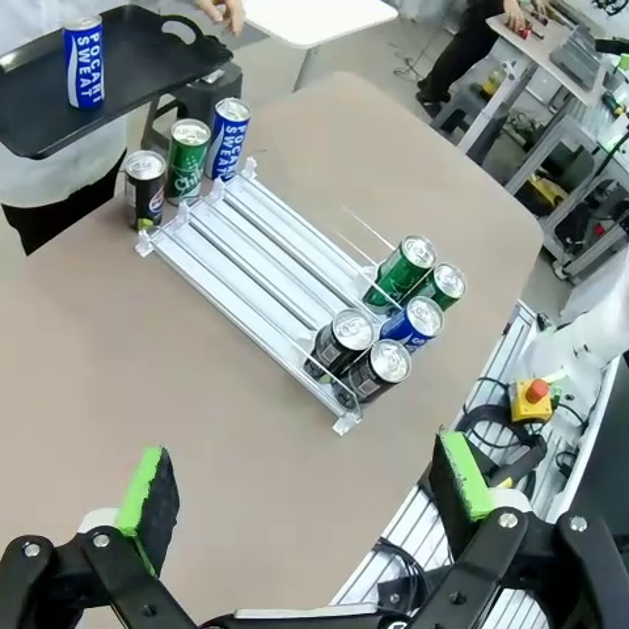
Could you work out the distance between the green can at x=190, y=134 and the blue can at x=417, y=324?
A) 14.8 inches
B) 23.8 inches

A) 14.8 inches

How wide does the blue can at x=417, y=324 measure?
A) 2.6 inches
B) 5.5 inches

A) 2.6 inches

Camera distance of the green can at x=190, y=134?
A) 10.5 inches
B) 23.2 inches

B) 23.2 inches

